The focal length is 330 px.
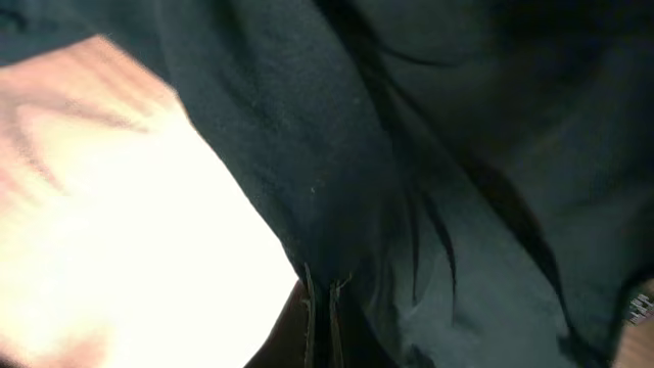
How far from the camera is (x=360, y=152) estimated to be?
183 millimetres

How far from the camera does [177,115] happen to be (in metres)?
0.186

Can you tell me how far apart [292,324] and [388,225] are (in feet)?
0.418

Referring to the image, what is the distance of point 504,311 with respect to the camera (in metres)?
0.198

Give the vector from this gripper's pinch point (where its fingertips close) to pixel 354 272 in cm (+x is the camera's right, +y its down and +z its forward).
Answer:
(1.8, 1.8, 10.1)

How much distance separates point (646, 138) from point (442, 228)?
115 mm

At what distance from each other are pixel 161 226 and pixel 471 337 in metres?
0.202

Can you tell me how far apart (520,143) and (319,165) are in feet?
0.360

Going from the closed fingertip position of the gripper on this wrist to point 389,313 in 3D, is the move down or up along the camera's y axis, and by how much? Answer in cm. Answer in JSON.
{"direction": "down", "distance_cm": 4.4}

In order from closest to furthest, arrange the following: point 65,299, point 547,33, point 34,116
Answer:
point 547,33 → point 34,116 → point 65,299

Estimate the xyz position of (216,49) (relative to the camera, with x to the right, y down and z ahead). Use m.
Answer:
(-0.058, -0.071, 0.176)

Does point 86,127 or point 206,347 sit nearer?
point 86,127

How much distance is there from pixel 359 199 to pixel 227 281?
0.098 metres

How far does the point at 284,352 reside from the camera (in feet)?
0.198

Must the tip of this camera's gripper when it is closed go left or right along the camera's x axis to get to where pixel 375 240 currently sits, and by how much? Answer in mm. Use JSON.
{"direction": "right", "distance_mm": 30}

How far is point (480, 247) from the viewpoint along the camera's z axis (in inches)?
7.50

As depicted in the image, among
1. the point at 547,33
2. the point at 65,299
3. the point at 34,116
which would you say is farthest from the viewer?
the point at 65,299

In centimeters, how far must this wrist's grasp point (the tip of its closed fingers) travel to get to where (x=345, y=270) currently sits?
10.4

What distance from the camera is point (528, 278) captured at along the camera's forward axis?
0.193m

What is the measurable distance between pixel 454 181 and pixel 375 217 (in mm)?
48

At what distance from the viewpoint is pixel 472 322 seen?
20.0 centimetres

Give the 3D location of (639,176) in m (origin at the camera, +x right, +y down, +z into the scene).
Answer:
(0.171, -0.003, 0.178)

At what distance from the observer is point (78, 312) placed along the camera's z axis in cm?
21.6

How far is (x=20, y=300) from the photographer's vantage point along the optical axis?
216 mm

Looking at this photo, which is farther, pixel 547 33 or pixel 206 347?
pixel 206 347

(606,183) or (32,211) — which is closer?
(606,183)

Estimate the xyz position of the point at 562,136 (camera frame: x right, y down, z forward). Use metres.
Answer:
(0.128, -0.025, 0.176)
